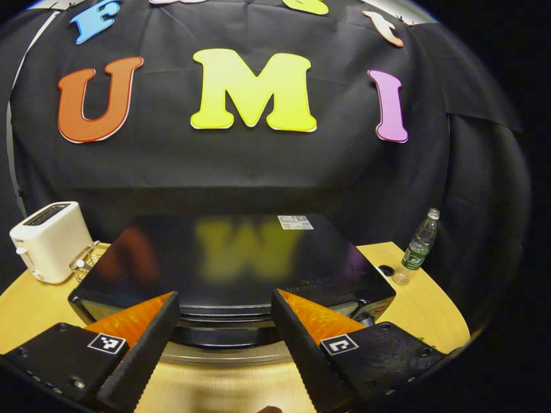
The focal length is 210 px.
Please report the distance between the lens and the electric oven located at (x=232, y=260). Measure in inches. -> 7.6 inches.
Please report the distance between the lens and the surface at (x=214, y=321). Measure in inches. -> 4.9 inches.
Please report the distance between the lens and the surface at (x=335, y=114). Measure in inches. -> 19.4 inches.
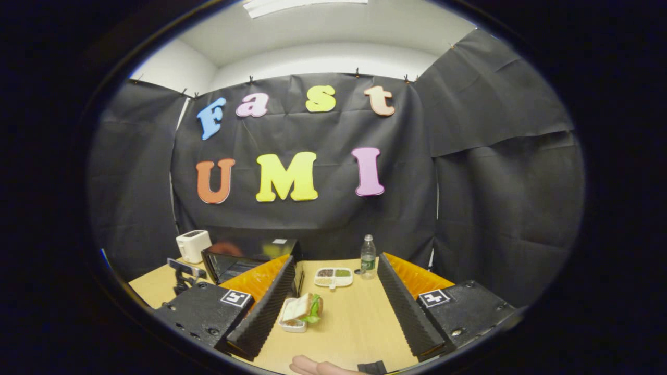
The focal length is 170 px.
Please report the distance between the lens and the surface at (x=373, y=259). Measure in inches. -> 23.7 inches.
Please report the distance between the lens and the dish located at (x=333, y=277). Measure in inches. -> 25.0 inches.
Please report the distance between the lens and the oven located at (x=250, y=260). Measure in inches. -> 17.5 inches.
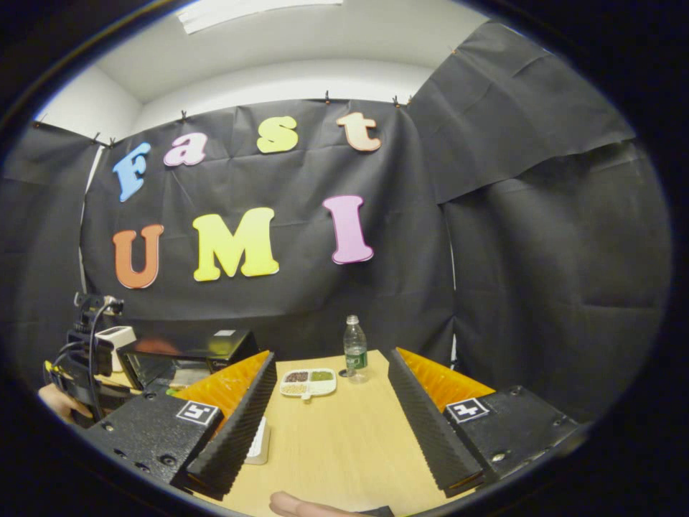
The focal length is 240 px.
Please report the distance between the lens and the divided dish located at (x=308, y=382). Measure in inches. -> 22.7 inches.
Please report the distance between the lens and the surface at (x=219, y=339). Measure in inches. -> 19.2 inches.
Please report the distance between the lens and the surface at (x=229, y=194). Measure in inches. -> 33.4 inches.
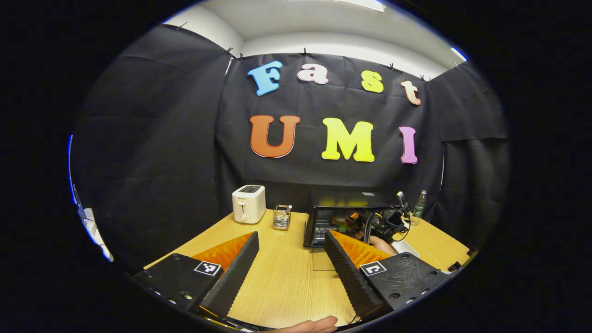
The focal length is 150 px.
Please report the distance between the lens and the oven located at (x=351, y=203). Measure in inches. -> 16.5 inches.
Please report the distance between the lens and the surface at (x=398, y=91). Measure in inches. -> 30.2 inches.
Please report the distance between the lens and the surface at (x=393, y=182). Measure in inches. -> 29.5 inches.
